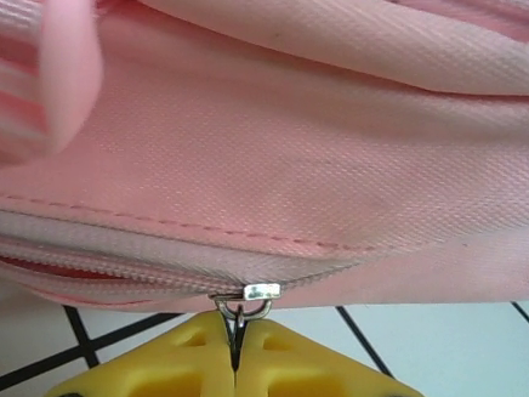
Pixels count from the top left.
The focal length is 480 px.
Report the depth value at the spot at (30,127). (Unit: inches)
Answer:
2.7 inches.
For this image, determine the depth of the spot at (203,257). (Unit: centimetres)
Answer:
8.0 centimetres.
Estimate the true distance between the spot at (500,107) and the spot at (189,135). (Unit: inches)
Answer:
1.9 inches.
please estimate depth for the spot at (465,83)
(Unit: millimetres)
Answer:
69 millimetres.
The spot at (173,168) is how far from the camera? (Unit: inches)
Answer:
3.1 inches.
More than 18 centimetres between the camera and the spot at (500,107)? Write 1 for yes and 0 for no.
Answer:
0
